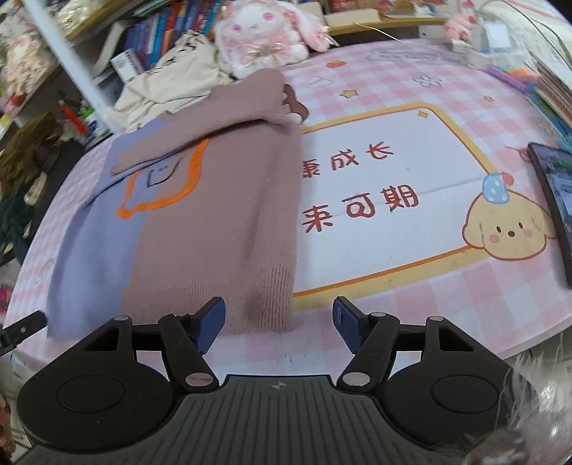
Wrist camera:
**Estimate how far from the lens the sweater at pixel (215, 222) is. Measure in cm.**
Around 23.7 cm.

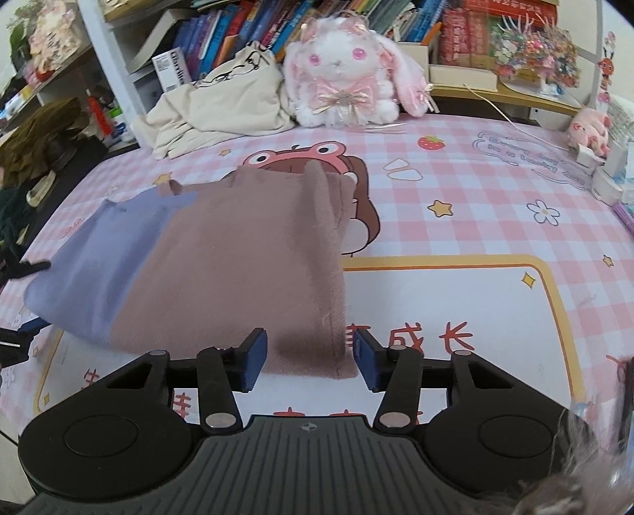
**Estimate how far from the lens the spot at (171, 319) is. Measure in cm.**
Around 19.4 cm.

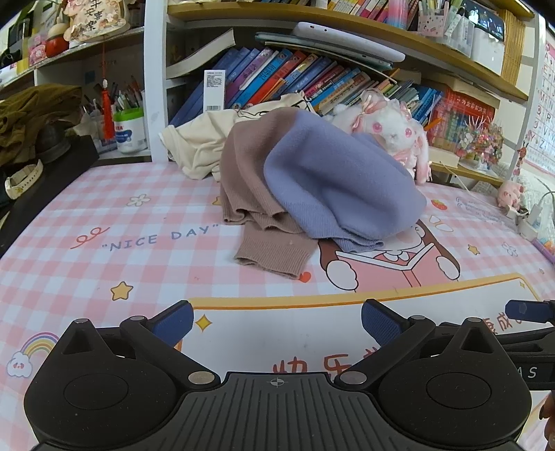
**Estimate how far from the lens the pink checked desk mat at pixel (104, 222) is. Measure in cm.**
Around 30.6 cm.

